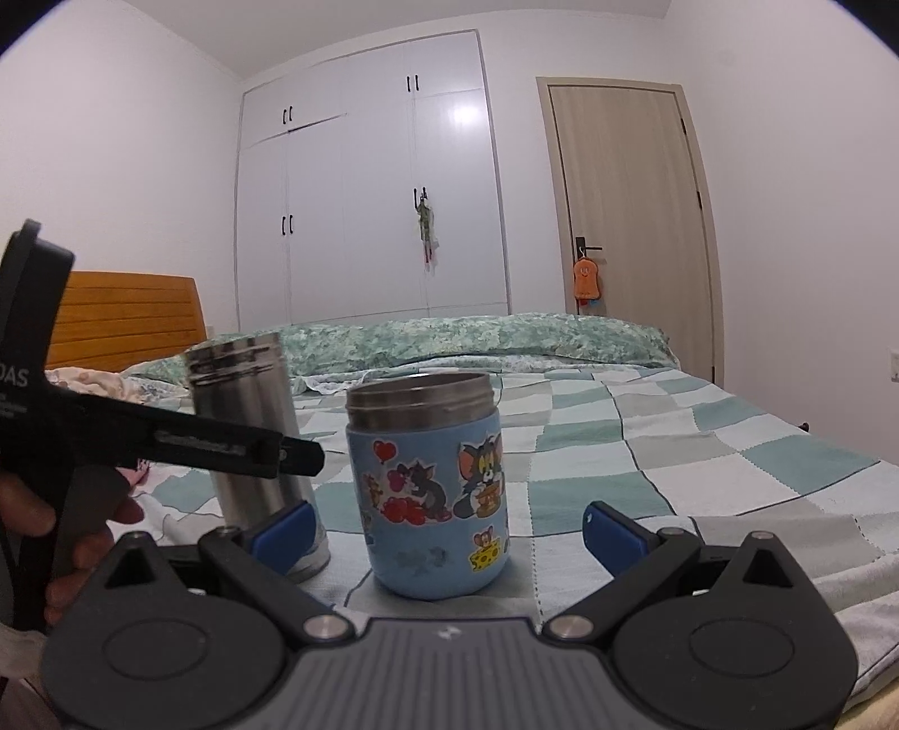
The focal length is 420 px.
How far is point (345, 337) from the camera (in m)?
1.239
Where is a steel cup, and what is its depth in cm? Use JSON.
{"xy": [247, 398], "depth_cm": 20.7}
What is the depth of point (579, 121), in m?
1.939
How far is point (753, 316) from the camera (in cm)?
169.6
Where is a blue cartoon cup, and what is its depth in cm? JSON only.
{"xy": [432, 494], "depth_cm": 18.9}
